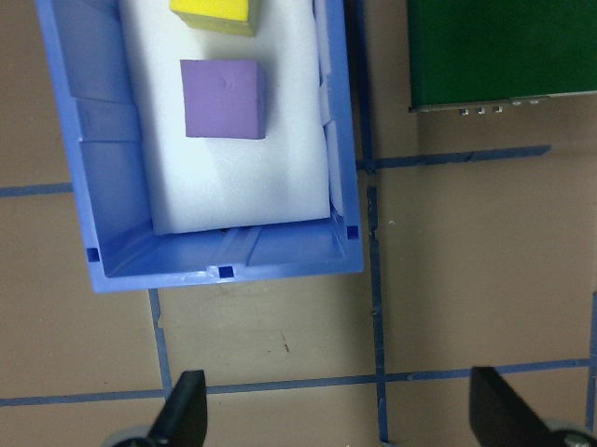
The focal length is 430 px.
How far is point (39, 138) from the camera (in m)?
0.435
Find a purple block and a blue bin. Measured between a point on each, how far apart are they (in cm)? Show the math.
Purple block: pixel (225, 90), depth ≈ 33.8 cm
Blue bin: pixel (129, 258), depth ≈ 35.7 cm
Difference across the image ≈ 15.7 cm
Depth difference = 35.7 - 33.8 = 1.9 cm
Distance = √(difference across the image² + depth difference²) = √(15.7² + 1.9²) = 15.8 cm
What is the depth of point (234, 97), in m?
0.339
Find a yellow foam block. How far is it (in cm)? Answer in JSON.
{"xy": [222, 16], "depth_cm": 32.7}
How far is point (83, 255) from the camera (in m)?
0.459
